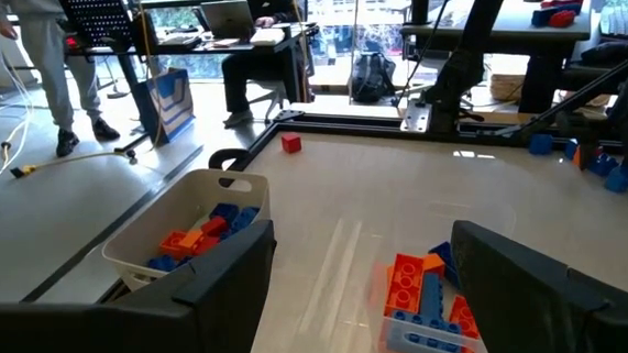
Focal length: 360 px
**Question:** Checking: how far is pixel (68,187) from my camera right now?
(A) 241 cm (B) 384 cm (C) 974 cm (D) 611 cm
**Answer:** A

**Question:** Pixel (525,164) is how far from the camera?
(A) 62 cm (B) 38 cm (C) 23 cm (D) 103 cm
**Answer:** A

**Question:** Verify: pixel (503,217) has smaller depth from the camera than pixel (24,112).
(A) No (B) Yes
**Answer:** B

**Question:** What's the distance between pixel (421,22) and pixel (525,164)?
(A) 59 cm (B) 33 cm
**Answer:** A

